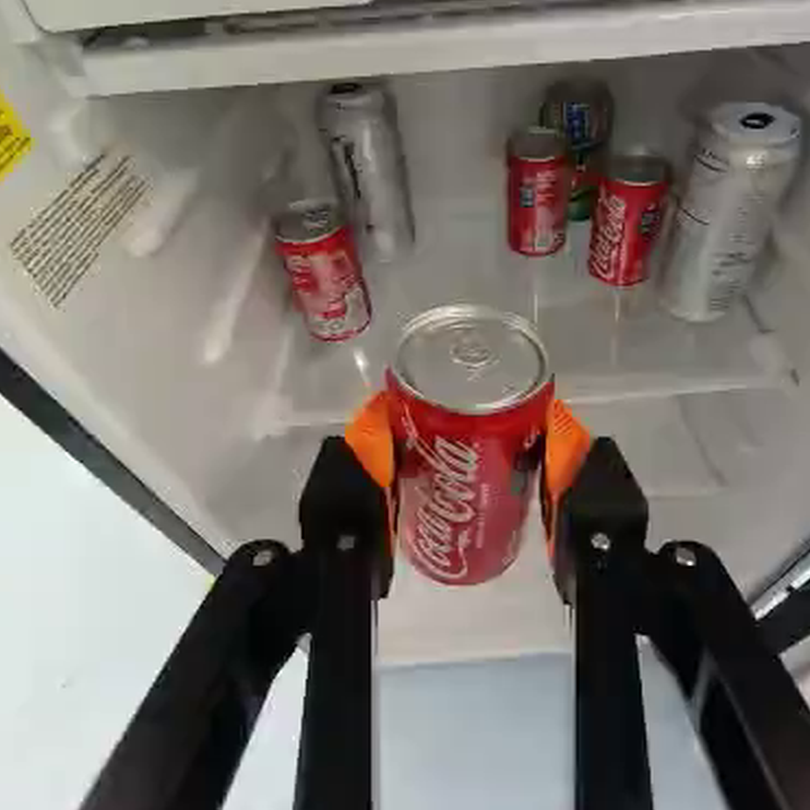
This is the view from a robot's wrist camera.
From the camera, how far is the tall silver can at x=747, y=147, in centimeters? ~31.9 cm
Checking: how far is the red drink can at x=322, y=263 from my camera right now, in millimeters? ~370 mm
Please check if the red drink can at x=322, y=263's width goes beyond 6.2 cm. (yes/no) no
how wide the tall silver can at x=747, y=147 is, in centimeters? ~6.6 cm
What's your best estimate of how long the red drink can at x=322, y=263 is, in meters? ~0.106 m
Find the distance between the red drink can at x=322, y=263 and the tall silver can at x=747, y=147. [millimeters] ~287 mm
